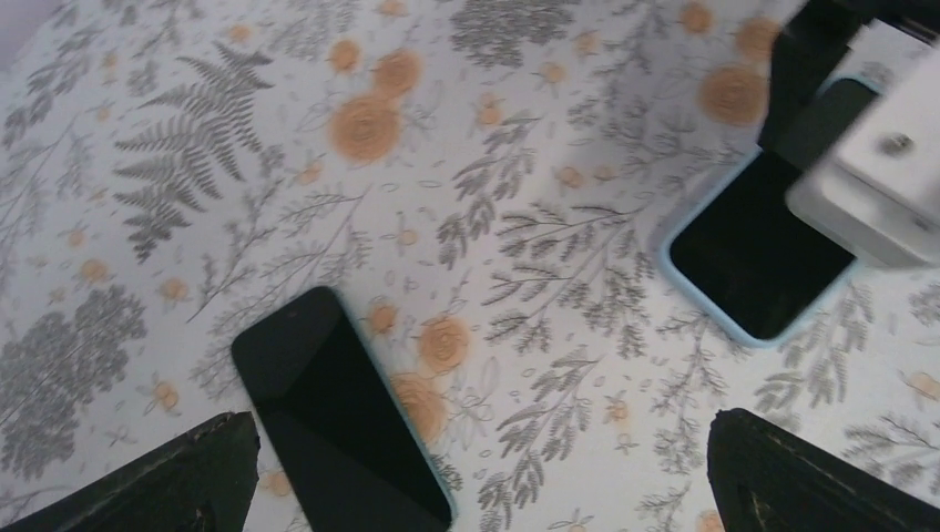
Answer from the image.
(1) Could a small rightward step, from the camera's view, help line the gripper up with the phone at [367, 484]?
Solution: No.
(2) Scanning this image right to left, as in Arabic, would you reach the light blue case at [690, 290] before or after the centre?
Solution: Before.
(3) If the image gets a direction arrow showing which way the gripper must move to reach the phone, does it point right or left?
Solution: Left.
